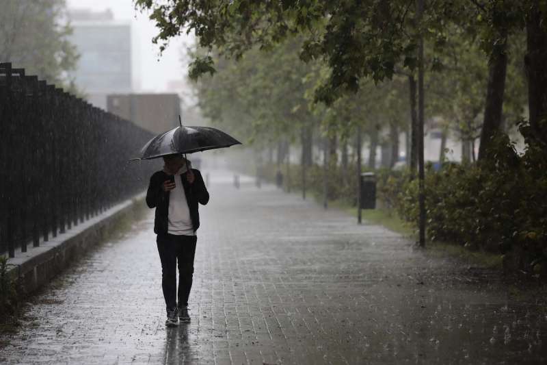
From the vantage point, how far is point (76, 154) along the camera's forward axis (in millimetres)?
15414

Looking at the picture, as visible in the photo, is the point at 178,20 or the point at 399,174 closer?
the point at 178,20

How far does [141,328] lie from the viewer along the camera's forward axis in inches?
333

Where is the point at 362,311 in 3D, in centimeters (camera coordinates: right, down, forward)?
(87, 125, 932)

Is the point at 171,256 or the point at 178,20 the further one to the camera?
the point at 178,20

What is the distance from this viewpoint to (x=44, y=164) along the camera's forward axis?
12383 millimetres

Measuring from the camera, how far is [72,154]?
14891 millimetres

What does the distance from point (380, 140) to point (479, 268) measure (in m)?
30.0

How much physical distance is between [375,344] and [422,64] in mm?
7995

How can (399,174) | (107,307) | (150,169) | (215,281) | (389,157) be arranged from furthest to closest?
(389,157)
(150,169)
(399,174)
(215,281)
(107,307)

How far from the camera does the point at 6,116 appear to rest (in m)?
10.3

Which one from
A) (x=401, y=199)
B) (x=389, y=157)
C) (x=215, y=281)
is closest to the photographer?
(x=215, y=281)

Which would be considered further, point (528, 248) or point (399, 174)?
point (399, 174)

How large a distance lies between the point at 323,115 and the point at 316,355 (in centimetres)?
2824

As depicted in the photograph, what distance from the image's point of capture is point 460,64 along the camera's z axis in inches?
1051

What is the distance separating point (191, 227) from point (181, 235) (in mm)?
117

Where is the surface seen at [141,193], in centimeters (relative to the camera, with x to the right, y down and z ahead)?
(-432, 36, 3133)

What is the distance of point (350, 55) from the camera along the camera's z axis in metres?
11.9

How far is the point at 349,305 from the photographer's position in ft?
31.9

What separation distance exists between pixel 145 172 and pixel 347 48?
79.9 feet

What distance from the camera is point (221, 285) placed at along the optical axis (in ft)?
37.7

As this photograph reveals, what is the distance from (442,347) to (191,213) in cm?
250

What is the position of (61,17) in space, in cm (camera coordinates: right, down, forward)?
(-1181, -916, 5341)
